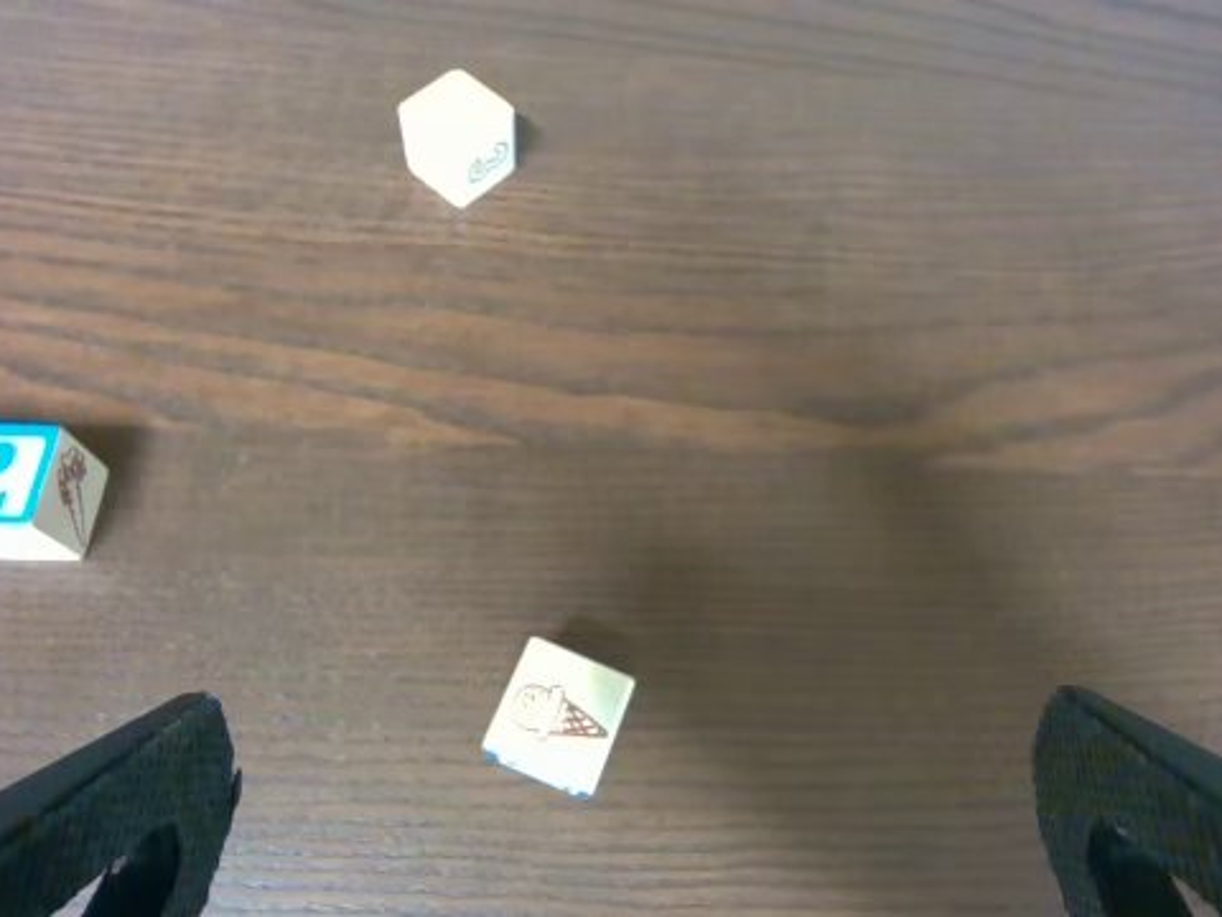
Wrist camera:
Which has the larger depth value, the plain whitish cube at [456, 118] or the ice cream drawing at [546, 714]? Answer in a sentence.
It would be the plain whitish cube.
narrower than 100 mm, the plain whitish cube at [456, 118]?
yes
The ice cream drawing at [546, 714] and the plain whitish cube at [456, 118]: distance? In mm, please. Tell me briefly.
Roughly 204 mm.
